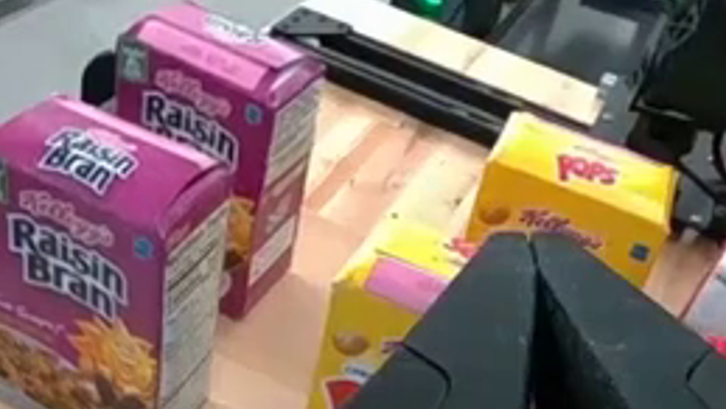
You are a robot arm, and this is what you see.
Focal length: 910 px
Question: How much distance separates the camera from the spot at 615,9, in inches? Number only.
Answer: 114.6

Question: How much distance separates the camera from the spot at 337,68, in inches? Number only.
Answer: 34.7

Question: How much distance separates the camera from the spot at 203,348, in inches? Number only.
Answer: 13.8

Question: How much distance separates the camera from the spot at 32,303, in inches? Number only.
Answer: 13.1

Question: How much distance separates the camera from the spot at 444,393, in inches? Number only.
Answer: 2.7

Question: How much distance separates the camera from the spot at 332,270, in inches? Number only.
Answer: 18.2

